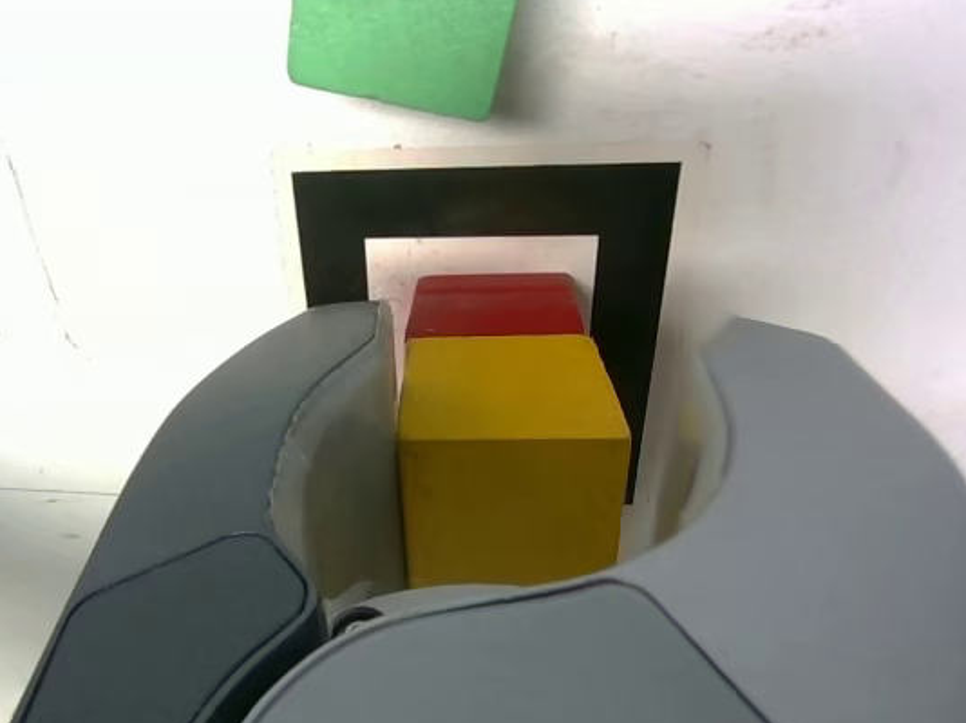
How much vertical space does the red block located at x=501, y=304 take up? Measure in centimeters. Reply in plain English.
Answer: I'd say 3.6 cm.
